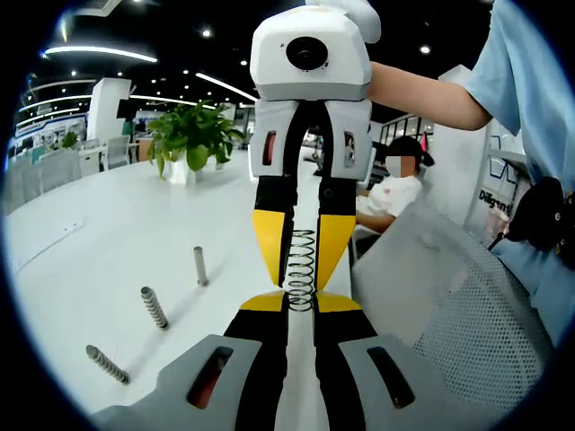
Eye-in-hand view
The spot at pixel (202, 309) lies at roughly 0.184 metres from the camera.
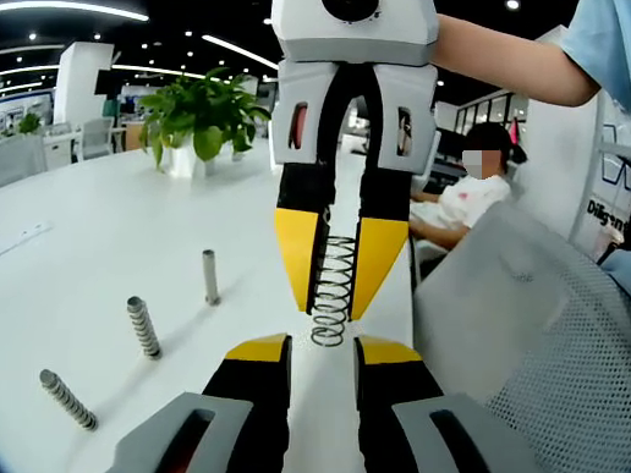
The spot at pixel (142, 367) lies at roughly 0.152 metres from the camera.
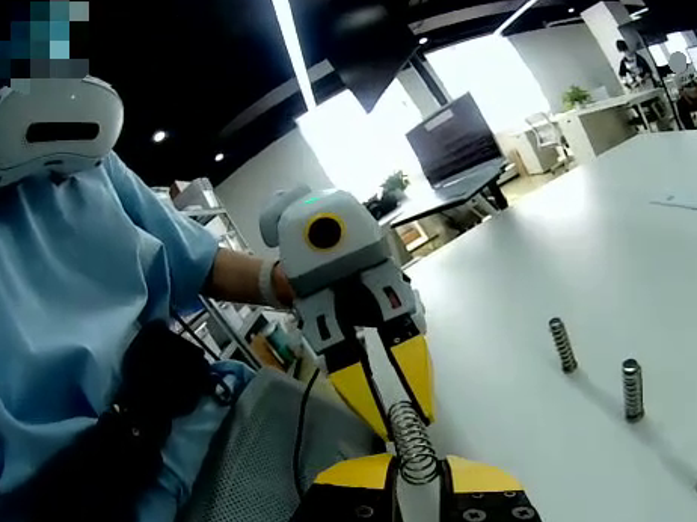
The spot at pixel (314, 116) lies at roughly 4.126 metres from the camera.
